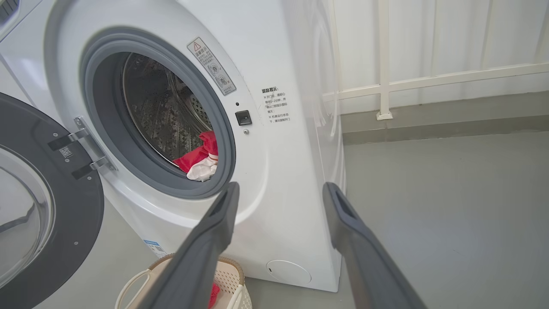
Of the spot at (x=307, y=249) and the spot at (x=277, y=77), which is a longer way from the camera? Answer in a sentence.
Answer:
It would be the spot at (x=307, y=249).
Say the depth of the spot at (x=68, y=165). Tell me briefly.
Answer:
About 434 millimetres.
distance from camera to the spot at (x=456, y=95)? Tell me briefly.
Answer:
Maybe 949 millimetres.
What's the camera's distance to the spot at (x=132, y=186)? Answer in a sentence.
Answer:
I'd estimate 528 millimetres.
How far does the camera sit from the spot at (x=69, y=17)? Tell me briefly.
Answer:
Looks like 320 millimetres.
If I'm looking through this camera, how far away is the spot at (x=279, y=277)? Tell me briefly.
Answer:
524 millimetres, roughly.
